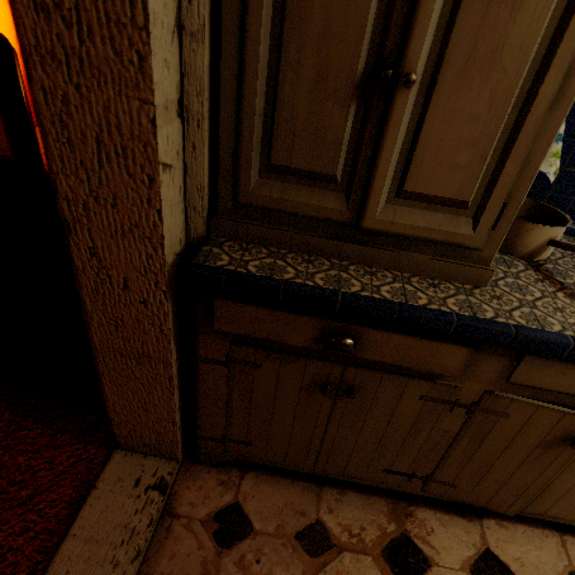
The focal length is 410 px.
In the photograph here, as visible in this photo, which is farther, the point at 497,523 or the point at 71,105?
the point at 497,523

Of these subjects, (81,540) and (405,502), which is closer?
(81,540)

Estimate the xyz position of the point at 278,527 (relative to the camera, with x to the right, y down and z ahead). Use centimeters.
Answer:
(-3, 76, 122)

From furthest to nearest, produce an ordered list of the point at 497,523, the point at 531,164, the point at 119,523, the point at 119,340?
the point at 497,523 > the point at 119,523 > the point at 119,340 > the point at 531,164

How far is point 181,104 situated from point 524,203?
1.06 meters

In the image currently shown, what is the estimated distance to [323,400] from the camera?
1.10 m

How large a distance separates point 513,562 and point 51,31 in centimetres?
177

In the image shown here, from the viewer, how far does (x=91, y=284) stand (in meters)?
0.97

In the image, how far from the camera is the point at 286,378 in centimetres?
107

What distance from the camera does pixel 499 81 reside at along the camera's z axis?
2.53 ft

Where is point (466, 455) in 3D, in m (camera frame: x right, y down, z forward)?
(0.52, 0.49, 1.13)

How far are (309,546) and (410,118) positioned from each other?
1.20 m

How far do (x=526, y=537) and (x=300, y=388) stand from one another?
38.6 inches

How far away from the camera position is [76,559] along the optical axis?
3.50 ft

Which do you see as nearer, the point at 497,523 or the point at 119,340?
the point at 119,340

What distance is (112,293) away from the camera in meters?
0.97

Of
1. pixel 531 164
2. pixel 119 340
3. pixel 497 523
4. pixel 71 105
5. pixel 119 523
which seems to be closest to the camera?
pixel 71 105

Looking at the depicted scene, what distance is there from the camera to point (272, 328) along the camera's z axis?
0.96m

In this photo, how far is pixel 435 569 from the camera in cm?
117

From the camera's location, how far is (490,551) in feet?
4.04

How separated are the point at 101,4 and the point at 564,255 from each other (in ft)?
4.27

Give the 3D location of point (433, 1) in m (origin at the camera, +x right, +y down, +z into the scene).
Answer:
(0.25, -0.48, 0.72)

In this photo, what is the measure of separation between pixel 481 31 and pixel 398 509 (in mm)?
1337
